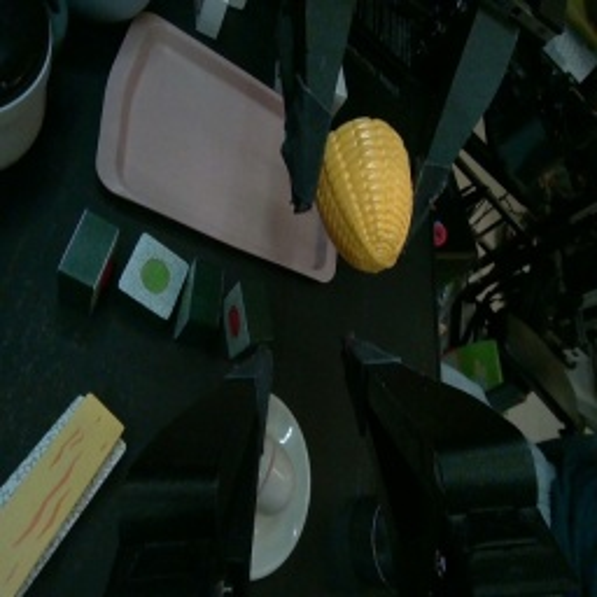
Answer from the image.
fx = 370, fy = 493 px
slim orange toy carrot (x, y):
not in this picture
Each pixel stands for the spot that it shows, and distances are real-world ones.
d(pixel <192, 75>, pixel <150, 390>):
233 millimetres
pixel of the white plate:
<299, 502>
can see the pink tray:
yes
